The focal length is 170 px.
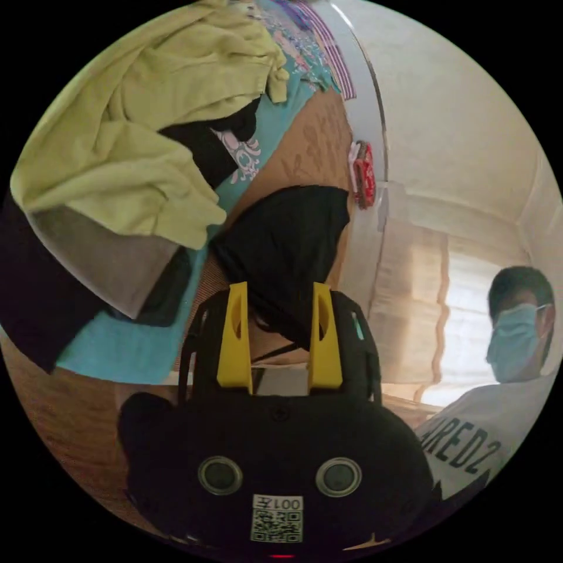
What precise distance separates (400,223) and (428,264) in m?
0.431

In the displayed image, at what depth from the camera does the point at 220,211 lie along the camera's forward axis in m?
0.166

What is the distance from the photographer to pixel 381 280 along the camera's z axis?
3.579ft

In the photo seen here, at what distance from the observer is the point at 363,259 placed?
3.839 ft

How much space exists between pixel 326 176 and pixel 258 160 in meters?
0.466

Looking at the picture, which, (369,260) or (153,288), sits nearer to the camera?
(153,288)

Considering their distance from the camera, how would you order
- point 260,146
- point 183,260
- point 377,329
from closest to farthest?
1. point 183,260
2. point 260,146
3. point 377,329

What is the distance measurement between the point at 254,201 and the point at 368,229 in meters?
1.275

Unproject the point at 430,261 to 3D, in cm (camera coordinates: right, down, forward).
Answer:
(116.7, -20.0, 100.1)

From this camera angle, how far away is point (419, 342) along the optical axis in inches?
34.77

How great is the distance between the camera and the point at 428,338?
2.839 ft

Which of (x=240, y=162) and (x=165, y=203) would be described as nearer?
(x=165, y=203)

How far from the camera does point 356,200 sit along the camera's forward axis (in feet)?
4.112

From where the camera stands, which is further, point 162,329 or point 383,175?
point 383,175

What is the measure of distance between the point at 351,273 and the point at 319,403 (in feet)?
4.001

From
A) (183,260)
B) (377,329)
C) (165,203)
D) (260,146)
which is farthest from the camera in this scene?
(377,329)

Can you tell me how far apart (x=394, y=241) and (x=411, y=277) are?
331 mm

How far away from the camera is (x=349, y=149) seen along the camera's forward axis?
3.311ft

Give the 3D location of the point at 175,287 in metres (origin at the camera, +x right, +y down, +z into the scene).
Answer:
(-0.118, 0.000, 0.159)

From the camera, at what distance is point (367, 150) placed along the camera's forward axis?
3.202 feet

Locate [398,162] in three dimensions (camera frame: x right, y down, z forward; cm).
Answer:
(109.0, -118.6, 107.5)

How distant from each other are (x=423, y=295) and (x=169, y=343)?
1.408 m

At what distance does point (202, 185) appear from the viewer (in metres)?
0.145
